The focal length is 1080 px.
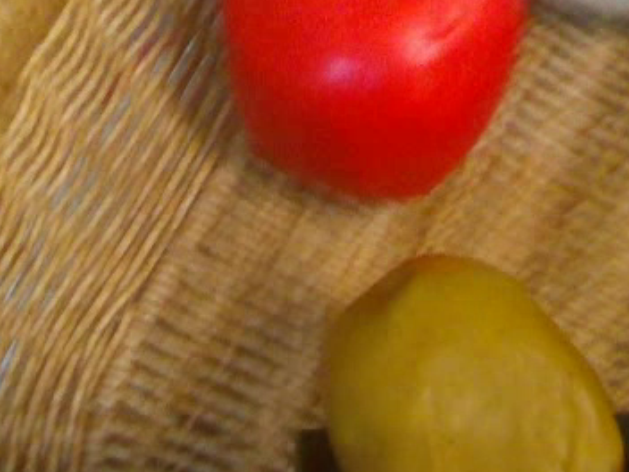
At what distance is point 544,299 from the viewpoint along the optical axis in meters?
0.268

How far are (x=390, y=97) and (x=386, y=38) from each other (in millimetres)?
12

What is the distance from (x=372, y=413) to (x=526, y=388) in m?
0.023

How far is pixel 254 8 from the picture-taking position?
23.3cm

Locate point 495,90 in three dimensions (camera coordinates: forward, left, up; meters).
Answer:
(0.243, -0.040, 0.032)

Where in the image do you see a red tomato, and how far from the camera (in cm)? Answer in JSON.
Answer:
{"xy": [370, 24], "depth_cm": 22.6}

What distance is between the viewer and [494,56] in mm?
236

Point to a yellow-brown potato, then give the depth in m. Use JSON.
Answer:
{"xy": [479, 442], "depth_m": 0.158}

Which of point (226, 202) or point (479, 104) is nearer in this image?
point (479, 104)

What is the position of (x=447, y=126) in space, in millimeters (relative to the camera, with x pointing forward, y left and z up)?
(237, -29, 24)

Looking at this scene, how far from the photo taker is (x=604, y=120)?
11.07 inches

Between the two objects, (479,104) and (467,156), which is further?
(467,156)

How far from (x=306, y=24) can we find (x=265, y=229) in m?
0.063

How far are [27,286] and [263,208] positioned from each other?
0.203 ft

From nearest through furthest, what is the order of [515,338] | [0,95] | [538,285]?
[515,338], [0,95], [538,285]

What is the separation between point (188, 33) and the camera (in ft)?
0.923

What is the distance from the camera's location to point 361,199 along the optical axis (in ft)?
0.857

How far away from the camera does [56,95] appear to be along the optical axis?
0.253 meters

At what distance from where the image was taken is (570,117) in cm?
28.2
